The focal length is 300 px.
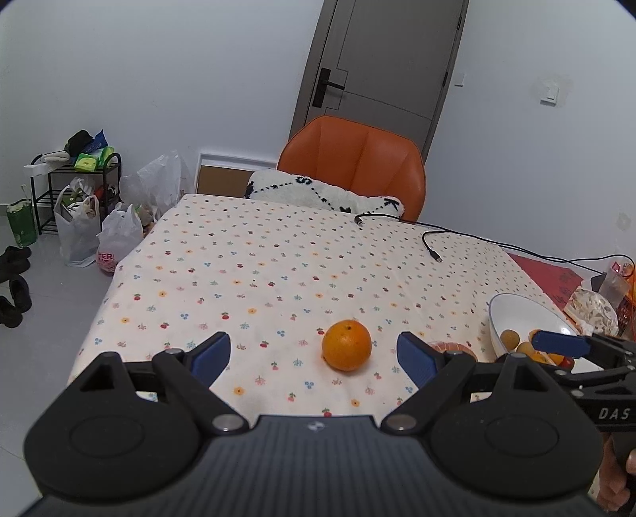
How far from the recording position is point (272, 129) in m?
1.548

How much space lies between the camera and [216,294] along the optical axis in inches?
10.98

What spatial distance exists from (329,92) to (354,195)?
0.950 m

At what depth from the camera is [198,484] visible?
38 millimetres

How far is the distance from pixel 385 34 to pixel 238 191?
50.54 inches

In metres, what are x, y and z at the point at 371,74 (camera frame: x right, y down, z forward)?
(0.324, -1.103, 1.434)

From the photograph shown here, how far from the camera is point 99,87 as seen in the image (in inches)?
45.29

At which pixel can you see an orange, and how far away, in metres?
[346, 345], 0.226 metres

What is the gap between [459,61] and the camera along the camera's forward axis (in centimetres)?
136.5

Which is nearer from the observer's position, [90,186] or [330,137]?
[330,137]

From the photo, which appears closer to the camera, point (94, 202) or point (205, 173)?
point (94, 202)

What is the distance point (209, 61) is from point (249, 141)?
543mm

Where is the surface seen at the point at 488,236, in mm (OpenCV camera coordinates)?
(815, -138, 1225)

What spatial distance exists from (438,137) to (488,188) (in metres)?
0.594

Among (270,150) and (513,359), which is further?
(270,150)

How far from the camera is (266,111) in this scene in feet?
4.868

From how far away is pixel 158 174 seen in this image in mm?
1308

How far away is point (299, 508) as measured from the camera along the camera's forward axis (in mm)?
36

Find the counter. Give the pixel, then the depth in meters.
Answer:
(278, 258), 0.364 meters
